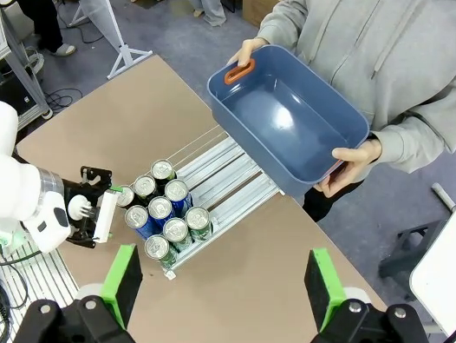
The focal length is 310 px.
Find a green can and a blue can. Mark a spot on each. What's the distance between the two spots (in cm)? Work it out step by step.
Green can: at (198, 220), depth ≈ 64.6 cm
Blue can: at (177, 192), depth ≈ 67.3 cm
Offset across the image ≈ 7.3 cm
Depth offset = 67.3 − 64.6 = 2.7 cm
Total distance = √(offset across the image² + depth offset²) = √(7.3² + 2.7²) = 7.8 cm
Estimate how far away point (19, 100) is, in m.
1.806
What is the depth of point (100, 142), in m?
0.900
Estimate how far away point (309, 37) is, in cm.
62.9
